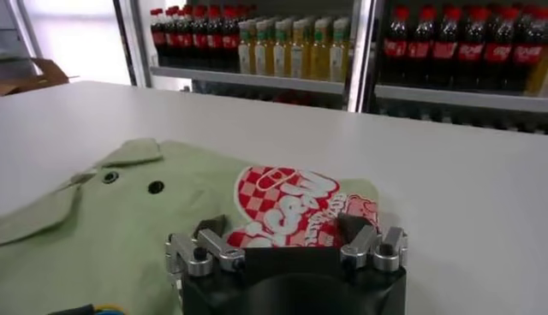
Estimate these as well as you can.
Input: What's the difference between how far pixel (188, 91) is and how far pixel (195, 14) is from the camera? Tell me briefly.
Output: Just about 323 millimetres.
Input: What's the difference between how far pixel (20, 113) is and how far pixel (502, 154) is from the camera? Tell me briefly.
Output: Just about 150 millimetres.
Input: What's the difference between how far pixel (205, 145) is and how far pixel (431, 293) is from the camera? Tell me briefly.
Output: Just about 203 millimetres.
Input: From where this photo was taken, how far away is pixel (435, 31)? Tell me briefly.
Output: 878 millimetres or so.
